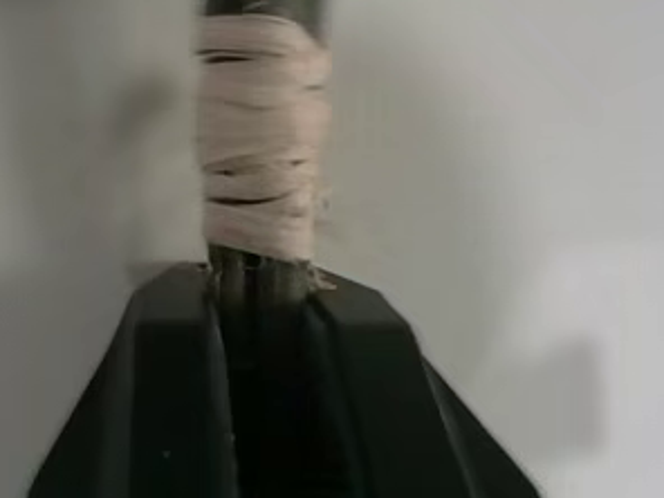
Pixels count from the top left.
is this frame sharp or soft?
It's soft and a bit blurry overall, with little fine detail.
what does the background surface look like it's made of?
It looks like a smooth, plain pale surface, but the exact material isn't clear.
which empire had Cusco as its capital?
Cusco was the capital of the Inca Empire.
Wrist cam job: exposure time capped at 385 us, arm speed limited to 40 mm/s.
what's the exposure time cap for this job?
The exposure time is capped at 385 us.
closer one? the spot at (256, 162) / the spot at pixel (528, 259)
the spot at (256, 162)
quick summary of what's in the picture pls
Black gripper fingers at the bottom meet a dark, stick-like item wrapped in pale pinkish-beige strips, against a plain light grey background.
How far is the spot at pixel (494, 353) from me, looking through this camera?
13.2 cm
The spot at pixel (523, 250) is how far from the spot at (256, 162)?
5.6 cm
